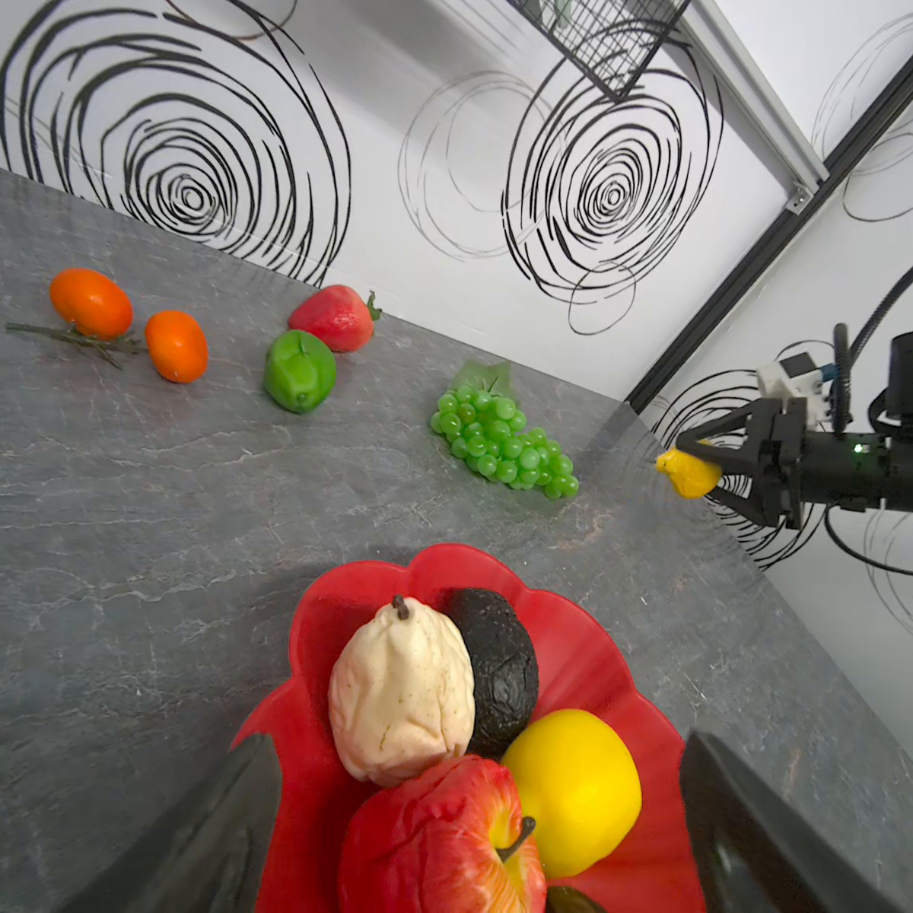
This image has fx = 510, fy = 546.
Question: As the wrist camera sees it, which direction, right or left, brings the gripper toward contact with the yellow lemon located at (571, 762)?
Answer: right

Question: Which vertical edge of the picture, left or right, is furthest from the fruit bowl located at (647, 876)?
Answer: left

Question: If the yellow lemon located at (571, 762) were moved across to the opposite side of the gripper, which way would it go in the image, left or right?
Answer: left

